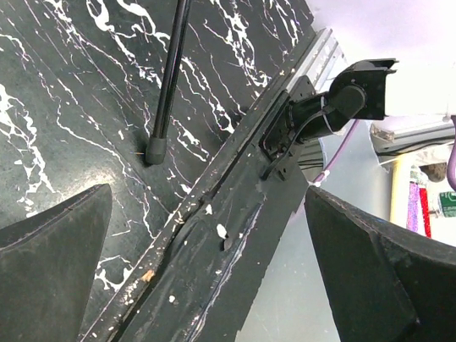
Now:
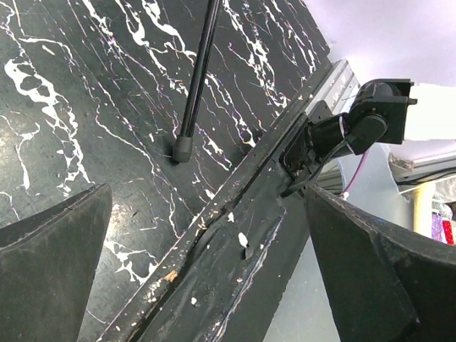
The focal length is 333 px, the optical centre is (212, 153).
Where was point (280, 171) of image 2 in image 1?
[260, 155]
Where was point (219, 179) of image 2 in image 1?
[196, 171]
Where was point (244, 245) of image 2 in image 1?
[223, 237]
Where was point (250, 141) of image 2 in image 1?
[229, 127]
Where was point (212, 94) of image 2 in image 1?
[187, 79]
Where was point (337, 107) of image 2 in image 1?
[320, 79]
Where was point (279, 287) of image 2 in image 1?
[258, 274]
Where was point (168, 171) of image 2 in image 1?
[141, 169]
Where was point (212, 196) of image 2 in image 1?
[189, 191]
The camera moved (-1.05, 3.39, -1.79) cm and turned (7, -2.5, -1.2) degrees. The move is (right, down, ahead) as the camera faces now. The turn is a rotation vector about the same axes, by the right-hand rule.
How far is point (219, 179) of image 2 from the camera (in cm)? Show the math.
In image 1: (196, 171)
Lens distortion: small
Corrected for the turn = (196, 171) rotated by (-7, 2.5, 1.2) degrees = (210, 212)
Disparity in y = 212 - 179 = 33 px
Pixels from centre = 212 - 153 = 59 px
Depth = (focal length * move down - pixels from centre * move ahead) / disparity = (333 * 3.39 - 59 * (-1.79)) / 33 = (1128.87 - (-105.61)) / 33 = 1234.48 / 33 = 37.4 cm
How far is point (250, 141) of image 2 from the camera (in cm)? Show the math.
In image 1: (229, 127)
Lens distortion: small
Corrected for the turn = (229, 127) rotated by (-7, 2.5, 1.2) degrees = (244, 168)
Disparity in y = 168 - 141 = 27 px
Pixels from centre = 168 - 153 = 15 px
Depth = (focal length * move down - pixels from centre * move ahead) / disparity = (333 * 3.39 - 15 * (-1.79)) / 27 = (1128.87 - (-26.85)) / 27 = 1155.72 / 27 = 42.8 cm
